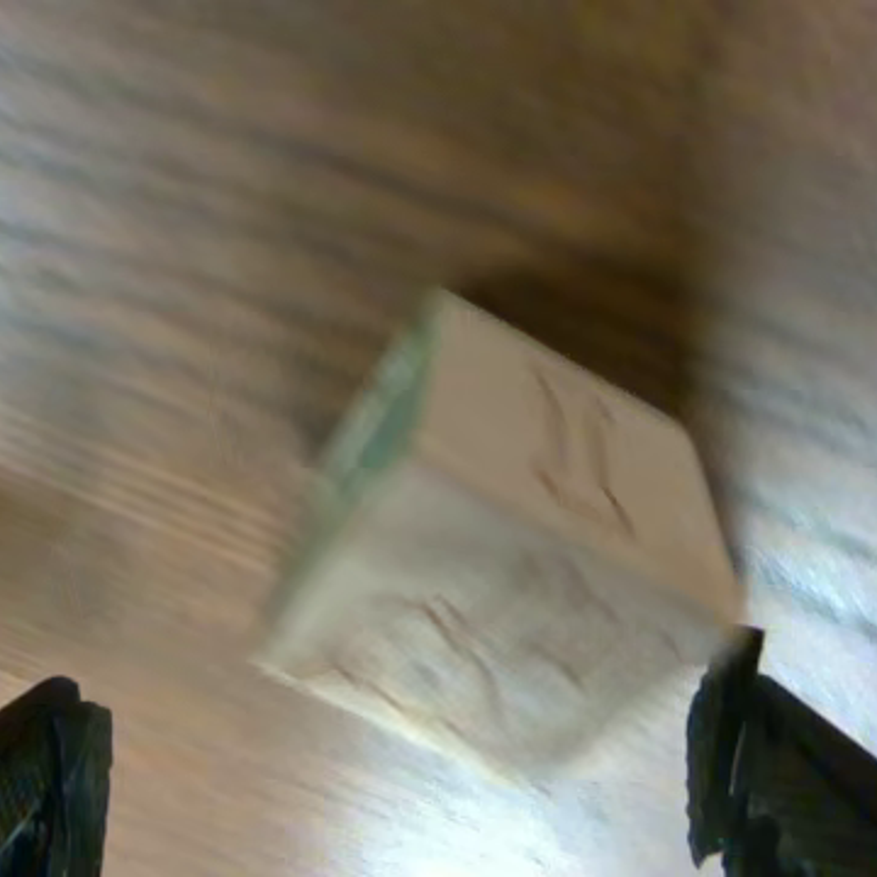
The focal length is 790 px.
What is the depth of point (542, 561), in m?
0.062
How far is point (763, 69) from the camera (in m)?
0.066
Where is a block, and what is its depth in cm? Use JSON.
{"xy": [512, 588], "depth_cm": 6.4}
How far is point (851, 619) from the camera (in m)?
0.095
